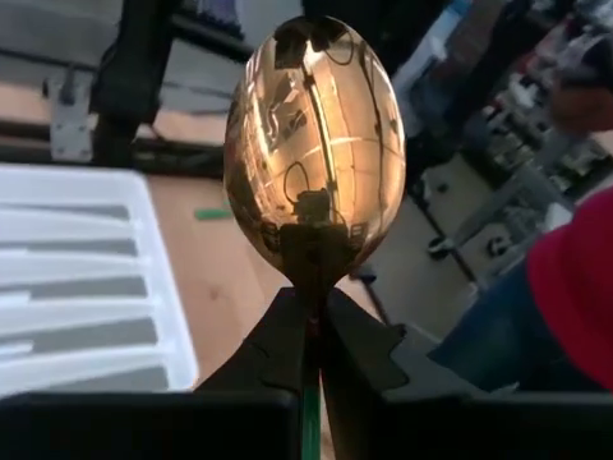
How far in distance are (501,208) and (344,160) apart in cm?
227.4

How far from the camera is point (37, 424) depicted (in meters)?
0.033

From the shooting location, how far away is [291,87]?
0.095 metres

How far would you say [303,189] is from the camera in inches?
3.66

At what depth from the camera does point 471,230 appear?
226.1 centimetres

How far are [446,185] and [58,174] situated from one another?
2950 millimetres

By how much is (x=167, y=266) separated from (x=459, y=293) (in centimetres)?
203.1

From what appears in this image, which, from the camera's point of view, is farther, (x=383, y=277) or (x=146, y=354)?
(x=383, y=277)

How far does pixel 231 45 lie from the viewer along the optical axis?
97.5 centimetres

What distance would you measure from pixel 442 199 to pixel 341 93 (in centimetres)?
299.6

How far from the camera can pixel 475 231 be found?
89.37 inches

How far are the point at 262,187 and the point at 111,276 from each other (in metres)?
0.447

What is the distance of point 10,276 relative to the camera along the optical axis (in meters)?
0.418

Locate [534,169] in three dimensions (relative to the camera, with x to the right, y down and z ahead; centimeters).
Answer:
(106.8, -28.5, 201.6)

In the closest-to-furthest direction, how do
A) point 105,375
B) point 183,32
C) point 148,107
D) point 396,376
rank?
point 396,376, point 105,375, point 148,107, point 183,32

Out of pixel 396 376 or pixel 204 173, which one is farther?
pixel 204 173

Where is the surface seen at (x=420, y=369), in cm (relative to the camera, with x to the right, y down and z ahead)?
(1.7, 2.2, 6.5)

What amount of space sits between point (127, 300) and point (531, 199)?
196.6 centimetres

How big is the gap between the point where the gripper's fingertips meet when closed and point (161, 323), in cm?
40.0

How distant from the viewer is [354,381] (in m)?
0.071

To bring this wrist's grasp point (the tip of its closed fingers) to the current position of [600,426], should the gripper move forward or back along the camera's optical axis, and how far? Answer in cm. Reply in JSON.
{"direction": "back", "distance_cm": 7.3}

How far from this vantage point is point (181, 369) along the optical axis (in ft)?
1.367

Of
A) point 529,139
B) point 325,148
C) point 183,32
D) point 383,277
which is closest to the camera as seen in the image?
point 325,148

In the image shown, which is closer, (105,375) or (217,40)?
(105,375)

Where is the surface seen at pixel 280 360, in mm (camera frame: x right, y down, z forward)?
(-4, 21, 65)

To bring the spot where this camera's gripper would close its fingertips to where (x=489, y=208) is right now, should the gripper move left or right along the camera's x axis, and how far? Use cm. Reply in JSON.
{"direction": "right", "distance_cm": 93.1}

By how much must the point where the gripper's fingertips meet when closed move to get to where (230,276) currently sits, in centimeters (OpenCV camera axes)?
(-10.9, 4.5, 46.2)
